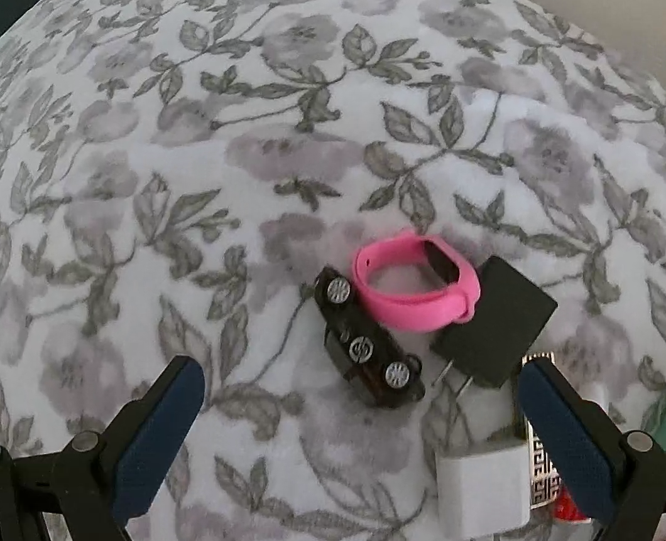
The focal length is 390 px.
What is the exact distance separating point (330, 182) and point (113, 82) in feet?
0.739

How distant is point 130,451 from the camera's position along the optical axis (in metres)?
0.069

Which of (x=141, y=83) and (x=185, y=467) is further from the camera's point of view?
(x=141, y=83)

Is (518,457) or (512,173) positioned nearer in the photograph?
(518,457)

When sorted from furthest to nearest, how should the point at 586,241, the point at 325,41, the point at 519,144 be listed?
the point at 325,41 > the point at 519,144 > the point at 586,241

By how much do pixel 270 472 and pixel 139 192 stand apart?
0.180m

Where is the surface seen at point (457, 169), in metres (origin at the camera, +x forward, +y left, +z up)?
(0.209, -0.071, 0.058)

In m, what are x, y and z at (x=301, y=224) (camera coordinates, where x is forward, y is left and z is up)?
(0.209, 0.017, 0.025)

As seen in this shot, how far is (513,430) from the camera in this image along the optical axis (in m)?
0.171

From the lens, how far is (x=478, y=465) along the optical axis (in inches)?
5.65

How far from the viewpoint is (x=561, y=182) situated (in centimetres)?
21.0

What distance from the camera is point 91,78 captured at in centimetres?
27.1

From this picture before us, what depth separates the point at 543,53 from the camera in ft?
0.813

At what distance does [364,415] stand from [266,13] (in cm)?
31.7

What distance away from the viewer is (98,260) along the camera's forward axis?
211 millimetres

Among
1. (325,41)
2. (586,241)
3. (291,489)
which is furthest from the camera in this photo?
(325,41)

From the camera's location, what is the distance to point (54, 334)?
0.198 metres

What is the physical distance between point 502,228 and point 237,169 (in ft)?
0.508

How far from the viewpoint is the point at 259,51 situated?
0.853ft

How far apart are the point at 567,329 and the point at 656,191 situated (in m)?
0.139

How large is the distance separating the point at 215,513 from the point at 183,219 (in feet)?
0.537

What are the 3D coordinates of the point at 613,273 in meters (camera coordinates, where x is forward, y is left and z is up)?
(0.190, -0.170, -0.004)
